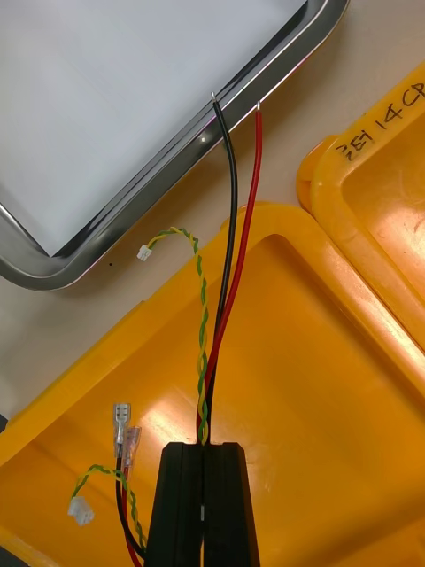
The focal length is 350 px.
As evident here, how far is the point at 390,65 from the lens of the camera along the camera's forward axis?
196 millimetres

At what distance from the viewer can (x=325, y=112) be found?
20.6 cm

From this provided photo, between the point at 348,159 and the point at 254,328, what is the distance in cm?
13.7

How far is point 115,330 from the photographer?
18.8 cm

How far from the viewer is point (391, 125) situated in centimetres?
14.6

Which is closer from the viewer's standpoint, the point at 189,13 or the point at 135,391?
the point at 189,13

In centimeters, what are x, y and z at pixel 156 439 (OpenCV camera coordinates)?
(-4.1, 13.1, 29.2)

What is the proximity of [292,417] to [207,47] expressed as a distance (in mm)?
263

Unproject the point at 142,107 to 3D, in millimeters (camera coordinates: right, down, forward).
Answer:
(-37, -104, 206)

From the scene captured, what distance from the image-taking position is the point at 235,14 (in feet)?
0.614

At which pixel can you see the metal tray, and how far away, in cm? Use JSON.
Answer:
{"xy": [266, 79], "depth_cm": 17.5}

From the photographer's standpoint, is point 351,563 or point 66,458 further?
point 351,563

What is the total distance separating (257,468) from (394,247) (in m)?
0.210

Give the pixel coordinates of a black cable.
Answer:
(234, 178)

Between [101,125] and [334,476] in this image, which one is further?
[334,476]

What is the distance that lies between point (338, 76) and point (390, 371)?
8.08 inches

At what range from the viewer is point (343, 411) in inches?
10.83

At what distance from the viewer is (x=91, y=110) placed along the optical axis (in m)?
0.208

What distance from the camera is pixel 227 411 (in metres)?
0.279
